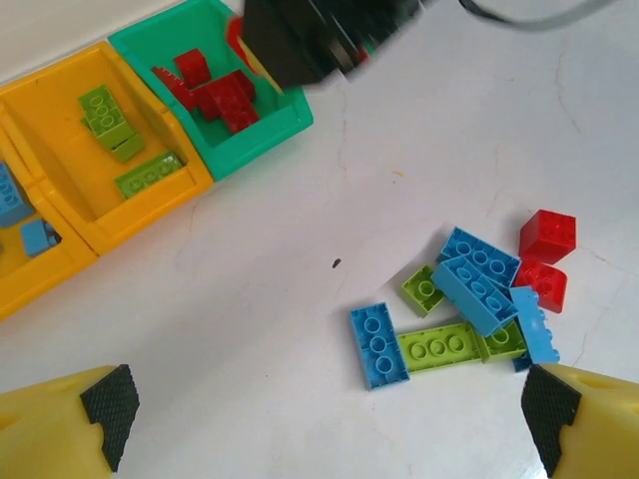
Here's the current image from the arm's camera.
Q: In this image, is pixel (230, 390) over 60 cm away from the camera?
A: no
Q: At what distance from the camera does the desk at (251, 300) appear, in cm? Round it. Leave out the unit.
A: 35
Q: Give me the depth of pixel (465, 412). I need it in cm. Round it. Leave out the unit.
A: 31
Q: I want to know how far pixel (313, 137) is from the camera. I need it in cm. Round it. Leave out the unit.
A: 43
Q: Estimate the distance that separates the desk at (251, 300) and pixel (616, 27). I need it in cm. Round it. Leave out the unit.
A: 58
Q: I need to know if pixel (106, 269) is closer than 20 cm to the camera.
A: no
